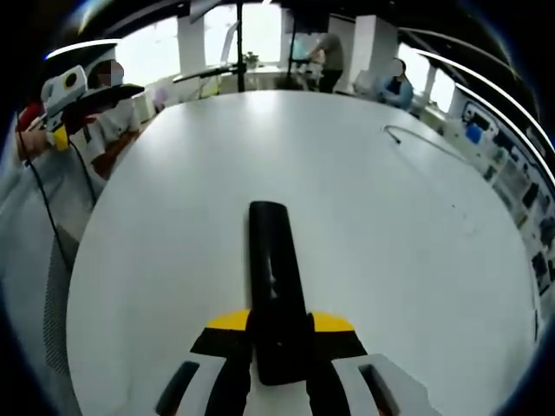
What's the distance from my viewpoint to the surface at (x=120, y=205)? approx. 180 millimeters
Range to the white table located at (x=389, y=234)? approx. 169 millimeters
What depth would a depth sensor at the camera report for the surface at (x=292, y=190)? approx. 202 millimeters
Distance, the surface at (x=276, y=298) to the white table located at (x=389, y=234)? approx. 139 millimeters
